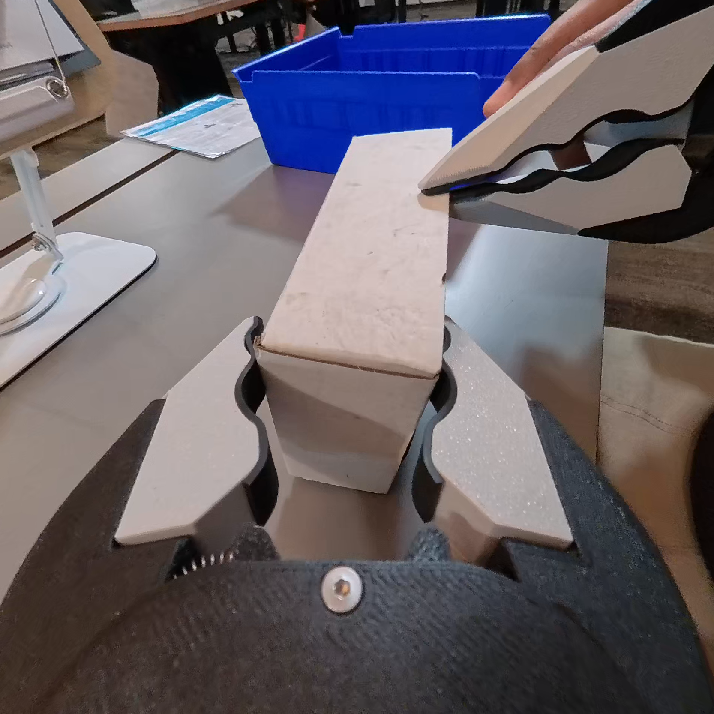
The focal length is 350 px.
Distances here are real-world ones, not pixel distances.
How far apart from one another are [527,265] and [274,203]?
27.5 cm

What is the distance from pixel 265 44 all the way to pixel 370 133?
123.22 inches

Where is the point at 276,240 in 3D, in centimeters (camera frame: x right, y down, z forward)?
(-8.1, -11.6, 33.8)

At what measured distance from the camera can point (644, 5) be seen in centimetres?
10.7

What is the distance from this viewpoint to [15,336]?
0.279m

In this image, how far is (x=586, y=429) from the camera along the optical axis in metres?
0.188

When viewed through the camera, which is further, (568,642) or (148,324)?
(148,324)

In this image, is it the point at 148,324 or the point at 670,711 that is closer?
the point at 670,711

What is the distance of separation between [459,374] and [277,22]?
3.566 meters

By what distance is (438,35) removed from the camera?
427 mm

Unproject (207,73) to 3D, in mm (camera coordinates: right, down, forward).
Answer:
(-1018, -1921, 2288)

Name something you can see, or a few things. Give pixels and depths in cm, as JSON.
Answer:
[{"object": "mailer box", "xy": [364, 263], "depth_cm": 11.5}]

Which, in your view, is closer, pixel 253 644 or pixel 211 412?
pixel 253 644

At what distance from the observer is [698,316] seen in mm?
1129

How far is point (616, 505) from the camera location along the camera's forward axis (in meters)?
0.068

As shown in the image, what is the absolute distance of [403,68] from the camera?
1.529 ft

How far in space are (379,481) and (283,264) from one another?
0.728 feet

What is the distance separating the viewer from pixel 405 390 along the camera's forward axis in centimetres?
10.0
